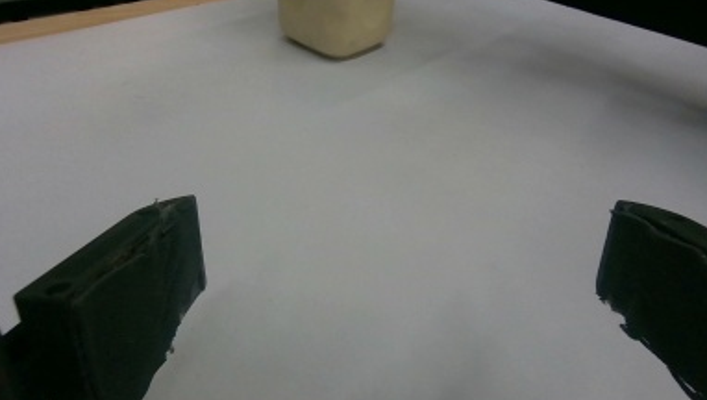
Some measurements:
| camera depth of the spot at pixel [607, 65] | 39.6 centimetres |
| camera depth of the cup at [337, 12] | 30.9 centimetres |
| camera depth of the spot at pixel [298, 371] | 14.6 centimetres |
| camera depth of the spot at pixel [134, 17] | 36.9 centimetres |
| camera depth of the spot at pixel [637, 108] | 33.2 centimetres |
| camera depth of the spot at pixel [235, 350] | 15.0 centimetres |
